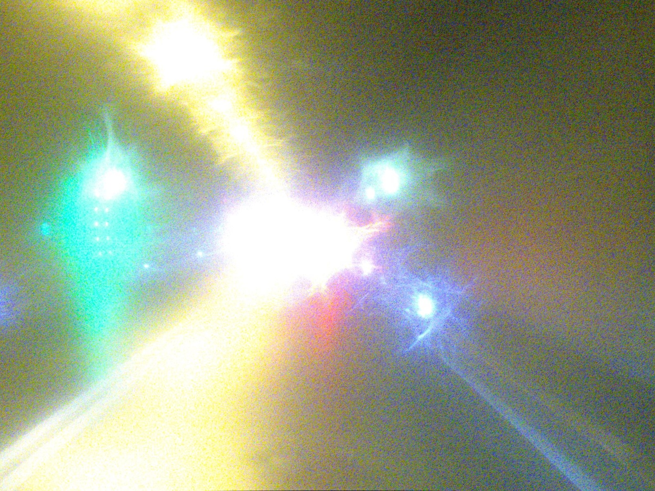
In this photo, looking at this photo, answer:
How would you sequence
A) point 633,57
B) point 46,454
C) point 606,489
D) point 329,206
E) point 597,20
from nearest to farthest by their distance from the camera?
point 606,489
point 46,454
point 633,57
point 597,20
point 329,206

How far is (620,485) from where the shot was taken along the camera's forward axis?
8.04 meters

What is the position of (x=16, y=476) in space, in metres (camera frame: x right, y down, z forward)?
(-1.86, 1.37, 8.41)

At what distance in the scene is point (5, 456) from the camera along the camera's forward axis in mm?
8550

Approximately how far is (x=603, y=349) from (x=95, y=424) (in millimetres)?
6564

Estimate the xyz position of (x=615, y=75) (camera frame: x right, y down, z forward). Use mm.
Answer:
(3024, -1766, 14700)

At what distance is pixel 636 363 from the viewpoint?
13.7 meters

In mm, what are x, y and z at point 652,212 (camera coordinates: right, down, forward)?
(3312, -331, 14284)

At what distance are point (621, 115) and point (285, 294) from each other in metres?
21.9

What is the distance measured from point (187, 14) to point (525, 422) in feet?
43.1

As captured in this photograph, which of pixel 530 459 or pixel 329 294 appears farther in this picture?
pixel 329 294

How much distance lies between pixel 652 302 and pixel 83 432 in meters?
5.90

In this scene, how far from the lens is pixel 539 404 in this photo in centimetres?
1215

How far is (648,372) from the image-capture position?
1309 centimetres

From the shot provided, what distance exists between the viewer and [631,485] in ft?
26.9

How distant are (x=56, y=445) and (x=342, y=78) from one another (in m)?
24.3

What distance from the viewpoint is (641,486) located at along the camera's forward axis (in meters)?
8.06

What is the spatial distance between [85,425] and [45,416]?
846 millimetres

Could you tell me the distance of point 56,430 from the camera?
33.6ft

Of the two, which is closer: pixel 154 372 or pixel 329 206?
pixel 154 372

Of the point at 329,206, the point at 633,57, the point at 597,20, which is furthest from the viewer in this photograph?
the point at 329,206

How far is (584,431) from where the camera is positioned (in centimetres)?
1002

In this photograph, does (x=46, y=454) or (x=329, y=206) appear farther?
(x=329, y=206)
